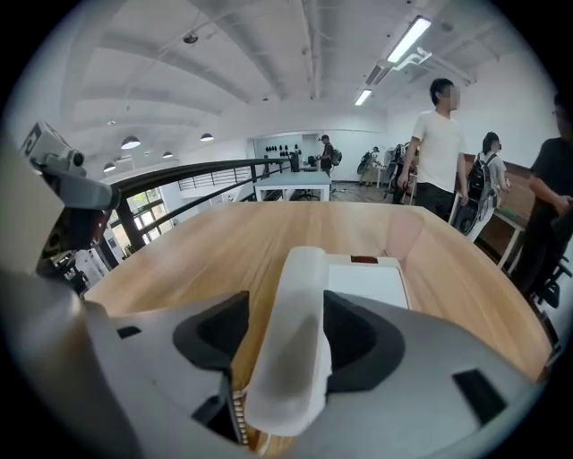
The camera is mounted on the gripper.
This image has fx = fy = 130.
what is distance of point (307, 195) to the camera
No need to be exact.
11 ft, roughly.
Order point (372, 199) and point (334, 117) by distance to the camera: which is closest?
The closer one is point (372, 199).
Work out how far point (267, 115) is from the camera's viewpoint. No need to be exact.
15 ft from the camera.
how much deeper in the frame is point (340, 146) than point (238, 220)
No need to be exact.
Point (340, 146) is farther by 14 ft.
